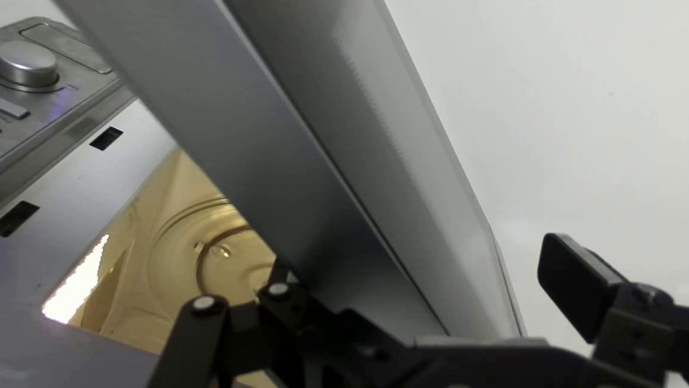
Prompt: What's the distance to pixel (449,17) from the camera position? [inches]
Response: 11.9

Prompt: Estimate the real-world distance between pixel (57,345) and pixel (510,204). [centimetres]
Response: 36.6

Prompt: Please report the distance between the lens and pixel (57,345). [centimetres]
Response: 18.7

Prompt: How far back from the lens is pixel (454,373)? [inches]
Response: 3.0

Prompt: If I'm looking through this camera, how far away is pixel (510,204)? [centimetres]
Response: 39.8

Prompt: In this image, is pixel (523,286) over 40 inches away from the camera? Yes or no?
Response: No

